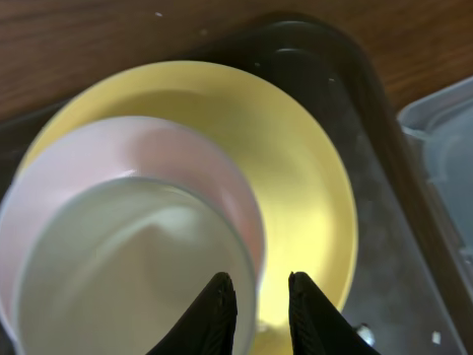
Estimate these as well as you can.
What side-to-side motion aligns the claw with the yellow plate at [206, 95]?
Left by 2.7 centimetres.
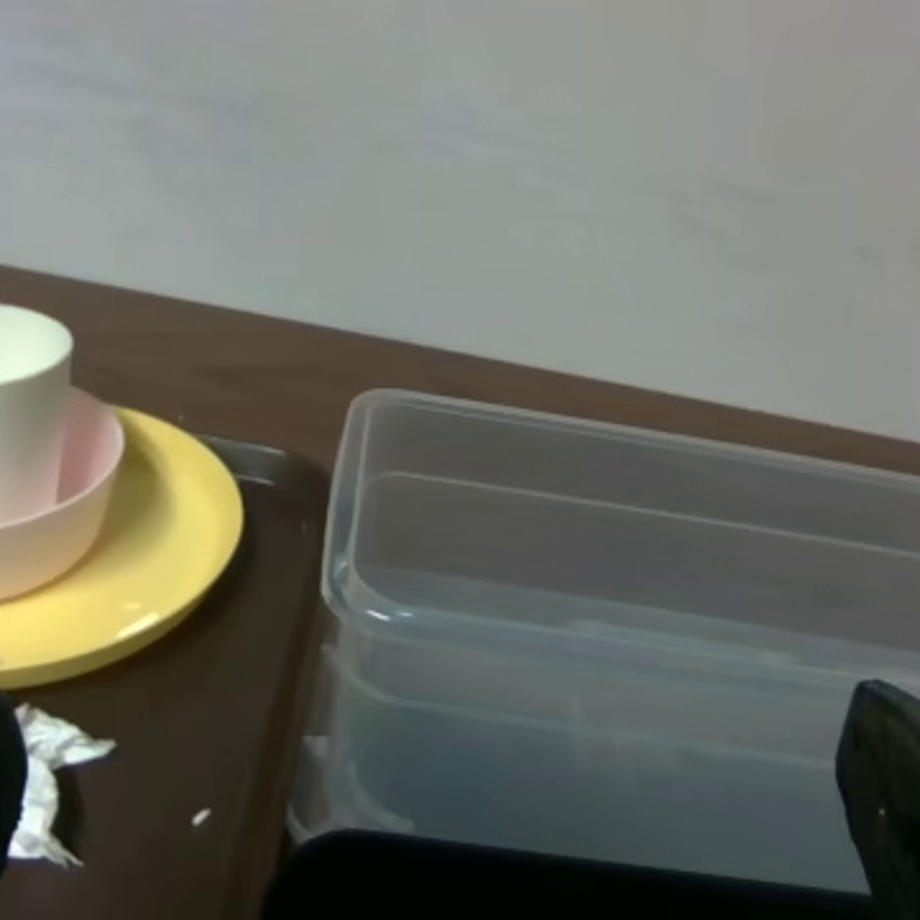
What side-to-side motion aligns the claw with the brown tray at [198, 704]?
Left by 7.9 centimetres.
